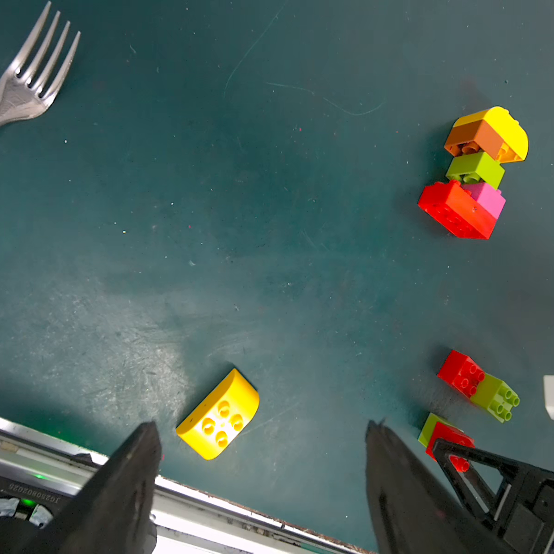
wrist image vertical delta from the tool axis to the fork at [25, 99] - Up 89 mm
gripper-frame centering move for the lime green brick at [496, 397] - Right 223 mm, then down 151 mm
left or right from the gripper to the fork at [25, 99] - Left
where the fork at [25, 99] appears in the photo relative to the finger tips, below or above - Above
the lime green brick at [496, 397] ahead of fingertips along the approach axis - 152 mm
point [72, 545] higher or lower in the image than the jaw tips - Lower
